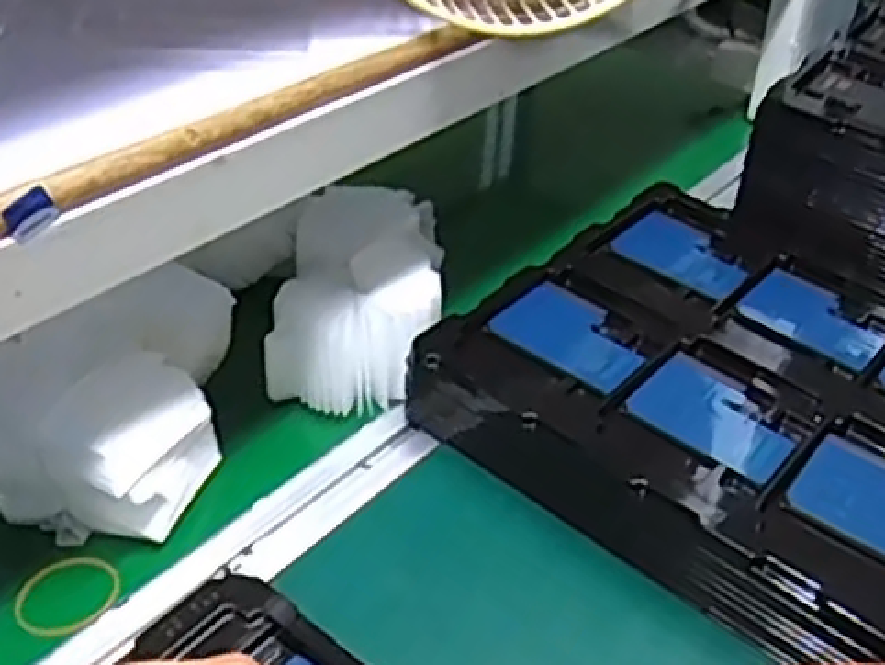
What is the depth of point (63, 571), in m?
0.508
